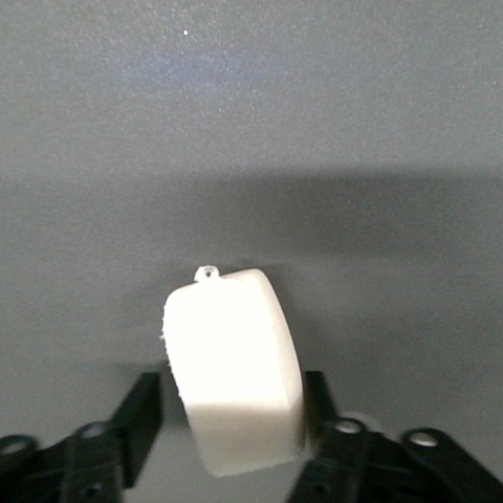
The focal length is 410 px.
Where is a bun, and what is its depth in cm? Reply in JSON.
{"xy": [234, 366], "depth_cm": 12.8}
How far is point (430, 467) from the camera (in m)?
0.096
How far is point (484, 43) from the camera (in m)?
0.125
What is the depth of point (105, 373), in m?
0.167
